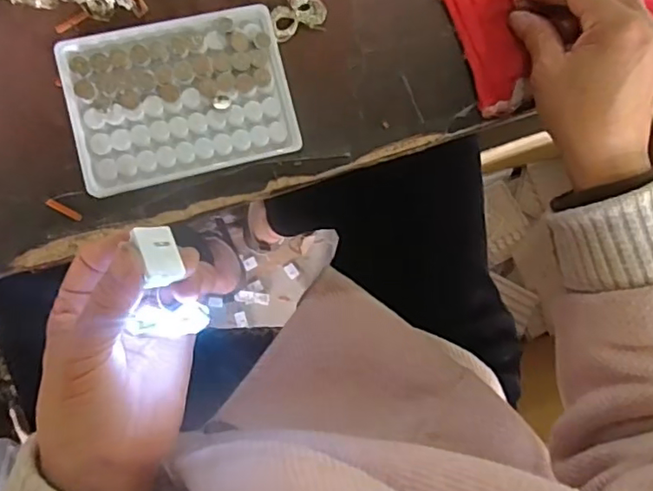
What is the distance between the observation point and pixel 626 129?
0.328 m

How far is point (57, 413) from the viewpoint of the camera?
10.17 inches

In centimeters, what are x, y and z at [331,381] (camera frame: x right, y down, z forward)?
(0.4, 9.9, 42.2)

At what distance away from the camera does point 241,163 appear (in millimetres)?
351

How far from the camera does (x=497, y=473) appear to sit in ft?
0.797

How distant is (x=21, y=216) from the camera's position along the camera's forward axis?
33.3 centimetres

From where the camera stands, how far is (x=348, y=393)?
16.58 inches

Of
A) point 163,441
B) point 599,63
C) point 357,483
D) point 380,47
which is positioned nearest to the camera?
point 357,483

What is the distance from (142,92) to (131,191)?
0.060 m

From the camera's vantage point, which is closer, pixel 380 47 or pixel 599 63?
pixel 599 63

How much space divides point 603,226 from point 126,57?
298 millimetres

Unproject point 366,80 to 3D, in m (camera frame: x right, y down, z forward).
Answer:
(0.026, -0.108, 0.367)

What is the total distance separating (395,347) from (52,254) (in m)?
0.248

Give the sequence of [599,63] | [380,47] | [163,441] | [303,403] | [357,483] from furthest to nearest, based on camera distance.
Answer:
[303,403], [380,47], [599,63], [163,441], [357,483]

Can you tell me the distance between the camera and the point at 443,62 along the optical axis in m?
0.375

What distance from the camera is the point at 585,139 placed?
329mm

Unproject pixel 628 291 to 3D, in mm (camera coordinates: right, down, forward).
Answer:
(173, 26, 329)

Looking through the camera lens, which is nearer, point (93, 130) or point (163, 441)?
point (163, 441)

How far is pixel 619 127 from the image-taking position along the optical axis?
32.6cm

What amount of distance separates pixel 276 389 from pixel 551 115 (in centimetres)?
25.9

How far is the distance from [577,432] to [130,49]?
0.364 meters

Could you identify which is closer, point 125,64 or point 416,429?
point 125,64

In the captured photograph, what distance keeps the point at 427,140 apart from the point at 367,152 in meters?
0.042
